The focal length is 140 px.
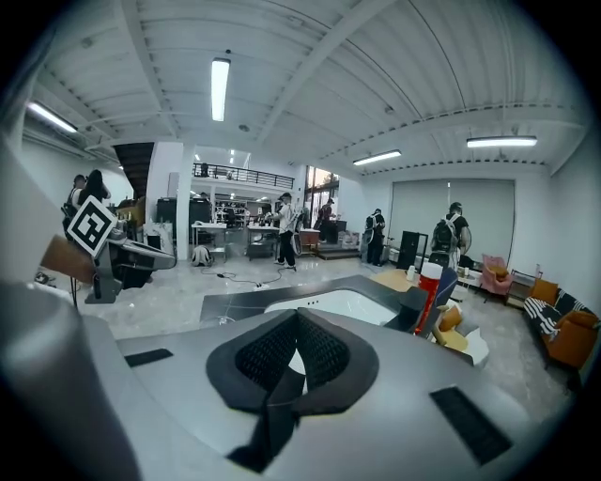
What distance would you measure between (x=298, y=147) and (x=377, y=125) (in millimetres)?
1975

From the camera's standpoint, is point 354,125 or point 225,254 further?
point 225,254

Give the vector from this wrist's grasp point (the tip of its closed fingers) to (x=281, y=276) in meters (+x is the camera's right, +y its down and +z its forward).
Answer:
(-0.315, 0.643, 2.361)

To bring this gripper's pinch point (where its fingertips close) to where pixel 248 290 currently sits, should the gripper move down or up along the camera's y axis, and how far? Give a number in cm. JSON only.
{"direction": "down", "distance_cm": 69.4}

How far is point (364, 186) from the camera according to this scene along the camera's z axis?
4538mm

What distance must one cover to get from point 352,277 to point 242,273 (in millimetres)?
2120

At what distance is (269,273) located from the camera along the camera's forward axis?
8.346 ft

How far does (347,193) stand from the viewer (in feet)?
16.922

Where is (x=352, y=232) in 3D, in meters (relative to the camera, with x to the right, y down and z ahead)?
(1.871, -0.181, 4.807)

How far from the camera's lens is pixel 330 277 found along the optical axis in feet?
8.623

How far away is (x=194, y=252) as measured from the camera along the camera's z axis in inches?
91.33

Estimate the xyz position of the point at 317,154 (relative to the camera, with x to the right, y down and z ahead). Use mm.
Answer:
(513, -2303, 3589)

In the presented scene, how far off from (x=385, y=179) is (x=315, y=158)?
7.589 ft

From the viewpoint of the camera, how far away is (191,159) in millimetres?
2427

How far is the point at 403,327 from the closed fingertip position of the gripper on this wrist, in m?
0.253

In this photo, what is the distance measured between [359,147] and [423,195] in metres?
2.231

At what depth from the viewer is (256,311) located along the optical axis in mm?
417

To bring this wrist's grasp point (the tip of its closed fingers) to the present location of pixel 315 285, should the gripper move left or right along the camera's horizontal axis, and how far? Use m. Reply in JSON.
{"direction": "right", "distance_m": 0.085}

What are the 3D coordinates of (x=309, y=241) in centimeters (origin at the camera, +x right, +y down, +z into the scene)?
(26.7, 11.3, 374.4)

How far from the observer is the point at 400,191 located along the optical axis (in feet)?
11.939

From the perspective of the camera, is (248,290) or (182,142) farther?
(182,142)

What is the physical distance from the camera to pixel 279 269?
9.203 ft

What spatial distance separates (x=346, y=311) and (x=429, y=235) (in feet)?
13.436

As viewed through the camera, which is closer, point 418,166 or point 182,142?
point 182,142

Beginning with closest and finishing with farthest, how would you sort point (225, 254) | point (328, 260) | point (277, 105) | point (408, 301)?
point (408, 301)
point (277, 105)
point (225, 254)
point (328, 260)

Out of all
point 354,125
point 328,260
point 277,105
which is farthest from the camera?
point 328,260

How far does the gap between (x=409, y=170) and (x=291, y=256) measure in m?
4.025
